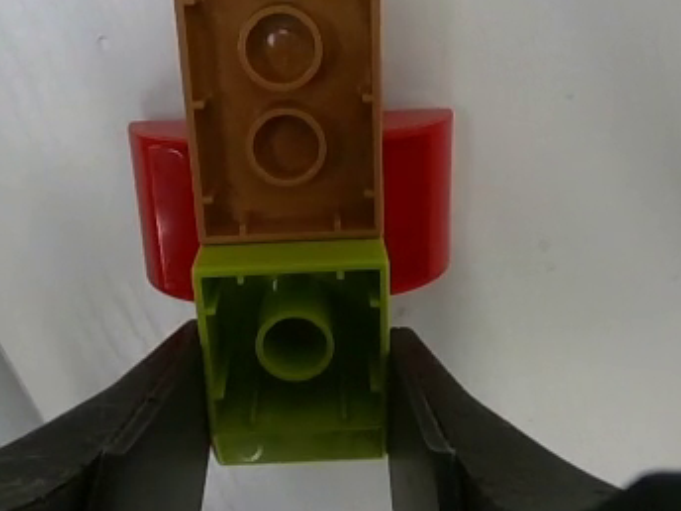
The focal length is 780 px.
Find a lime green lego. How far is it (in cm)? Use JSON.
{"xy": [293, 315], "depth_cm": 12.4}
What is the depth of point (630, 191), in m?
0.17
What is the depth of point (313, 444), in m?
0.14
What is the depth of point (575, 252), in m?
0.17
